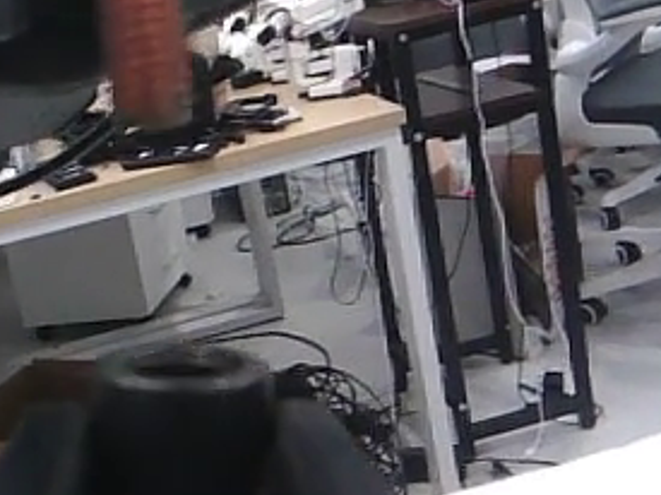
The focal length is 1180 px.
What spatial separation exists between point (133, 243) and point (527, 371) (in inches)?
44.14

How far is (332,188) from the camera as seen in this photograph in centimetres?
352.8

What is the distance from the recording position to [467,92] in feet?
7.333

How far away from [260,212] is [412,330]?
120.9 centimetres

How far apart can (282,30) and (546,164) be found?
606 mm

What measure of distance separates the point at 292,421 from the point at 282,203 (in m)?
3.441

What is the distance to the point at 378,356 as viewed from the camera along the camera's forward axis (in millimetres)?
2765

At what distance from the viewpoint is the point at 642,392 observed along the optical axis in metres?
2.428

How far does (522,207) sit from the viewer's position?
2.663 m

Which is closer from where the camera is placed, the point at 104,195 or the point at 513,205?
the point at 104,195

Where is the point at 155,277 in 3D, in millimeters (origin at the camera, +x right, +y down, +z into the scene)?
(-485, 85, 3251)

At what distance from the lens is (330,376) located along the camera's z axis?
2234mm

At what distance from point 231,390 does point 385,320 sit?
2466 mm

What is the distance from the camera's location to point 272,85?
2113 millimetres

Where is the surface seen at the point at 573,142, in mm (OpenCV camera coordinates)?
(528, -233, 2682)

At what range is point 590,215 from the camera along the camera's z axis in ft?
10.826

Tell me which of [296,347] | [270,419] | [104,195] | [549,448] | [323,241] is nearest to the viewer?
[270,419]

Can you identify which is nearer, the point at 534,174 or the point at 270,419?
the point at 270,419

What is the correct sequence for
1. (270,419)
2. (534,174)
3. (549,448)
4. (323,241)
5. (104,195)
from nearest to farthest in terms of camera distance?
(270,419) < (104,195) < (549,448) < (534,174) < (323,241)

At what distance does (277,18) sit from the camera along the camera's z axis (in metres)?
2.069

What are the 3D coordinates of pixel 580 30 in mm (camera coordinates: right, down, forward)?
(519, -458, 2542)

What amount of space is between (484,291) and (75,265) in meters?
1.162
